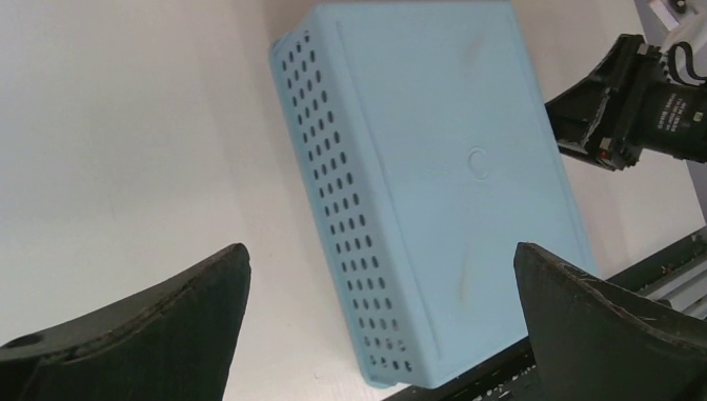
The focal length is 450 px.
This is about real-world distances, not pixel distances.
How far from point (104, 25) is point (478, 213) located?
0.292 meters

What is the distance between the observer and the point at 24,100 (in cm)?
29.4

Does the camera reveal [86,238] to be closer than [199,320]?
No

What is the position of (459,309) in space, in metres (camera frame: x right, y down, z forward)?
(0.072, 0.075, 0.304)

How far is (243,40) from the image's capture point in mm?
362

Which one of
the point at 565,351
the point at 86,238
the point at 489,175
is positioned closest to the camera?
the point at 565,351

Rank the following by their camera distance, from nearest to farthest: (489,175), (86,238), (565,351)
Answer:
(565,351) → (86,238) → (489,175)

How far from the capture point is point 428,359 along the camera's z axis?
0.939 feet

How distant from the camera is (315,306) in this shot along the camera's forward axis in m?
0.349

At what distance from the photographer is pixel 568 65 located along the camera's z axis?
53.6 centimetres

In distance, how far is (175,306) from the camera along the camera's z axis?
0.100 m

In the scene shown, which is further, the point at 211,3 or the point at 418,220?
the point at 211,3

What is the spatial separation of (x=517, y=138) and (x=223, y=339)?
11.67 inches

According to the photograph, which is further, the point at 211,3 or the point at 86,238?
the point at 211,3

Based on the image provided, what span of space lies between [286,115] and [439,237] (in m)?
0.154

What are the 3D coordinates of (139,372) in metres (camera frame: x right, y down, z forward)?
(-0.039, 0.032, 0.086)

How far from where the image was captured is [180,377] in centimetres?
10.2

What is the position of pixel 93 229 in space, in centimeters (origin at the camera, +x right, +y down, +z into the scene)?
(-16.3, 1.9, 29.6)

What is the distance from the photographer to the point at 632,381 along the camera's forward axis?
76 millimetres

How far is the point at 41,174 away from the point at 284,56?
17.6 centimetres

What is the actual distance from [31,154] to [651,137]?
443mm

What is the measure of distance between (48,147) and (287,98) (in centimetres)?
15.8

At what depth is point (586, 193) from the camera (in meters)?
0.510
